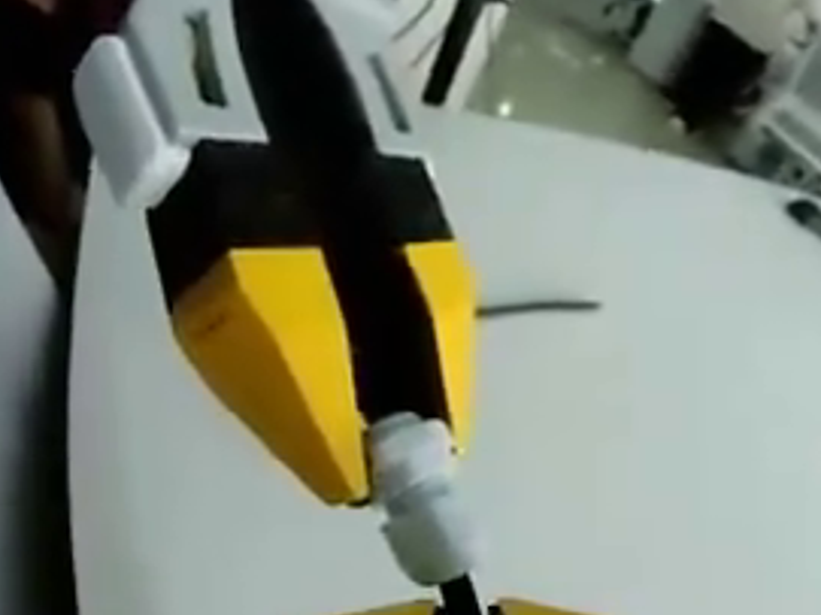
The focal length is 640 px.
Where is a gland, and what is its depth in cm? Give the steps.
Position in the image: (416, 477)
Edges: (378, 508), (458, 491)
Apparent size = √((458 - 378)² + (508 - 491)²) = 82 px
True size ≈ 1.4 cm
Distance from the camera = focal length · true size / apparent size = 640 · 1.4 / 82 = 10.9 cm
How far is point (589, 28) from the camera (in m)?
4.346
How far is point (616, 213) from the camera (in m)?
0.633
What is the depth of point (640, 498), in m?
0.362
